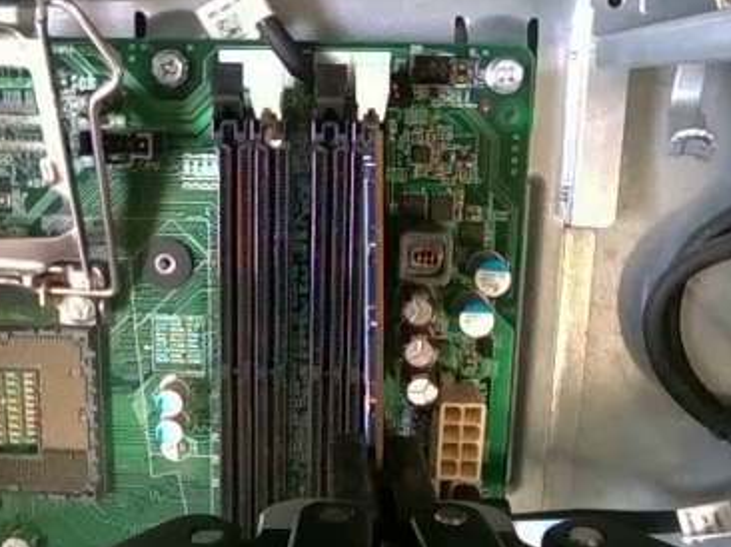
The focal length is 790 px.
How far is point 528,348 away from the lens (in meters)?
0.195

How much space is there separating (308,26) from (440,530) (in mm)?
112

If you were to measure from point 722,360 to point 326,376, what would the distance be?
4.00 inches

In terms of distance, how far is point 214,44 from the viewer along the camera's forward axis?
0.547 feet

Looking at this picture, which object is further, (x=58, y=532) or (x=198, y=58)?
(x=58, y=532)

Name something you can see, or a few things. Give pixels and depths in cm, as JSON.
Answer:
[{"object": "square silver chip socket", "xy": [10, 418], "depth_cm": 18.5}]

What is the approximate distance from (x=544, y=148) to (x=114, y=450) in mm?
124

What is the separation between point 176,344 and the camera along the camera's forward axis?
0.598 feet

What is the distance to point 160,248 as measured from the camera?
177 millimetres

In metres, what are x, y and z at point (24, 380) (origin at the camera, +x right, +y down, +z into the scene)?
(-0.080, 0.025, 0.183)

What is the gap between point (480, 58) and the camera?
0.556 feet

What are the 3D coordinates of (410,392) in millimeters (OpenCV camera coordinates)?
(10, 26, 174)

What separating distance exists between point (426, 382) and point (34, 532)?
0.345 ft

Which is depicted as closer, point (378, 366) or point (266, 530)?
point (266, 530)

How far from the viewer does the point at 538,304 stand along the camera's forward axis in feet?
0.634

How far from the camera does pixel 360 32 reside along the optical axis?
0.176m

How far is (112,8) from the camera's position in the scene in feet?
0.568

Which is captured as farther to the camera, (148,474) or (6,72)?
(148,474)
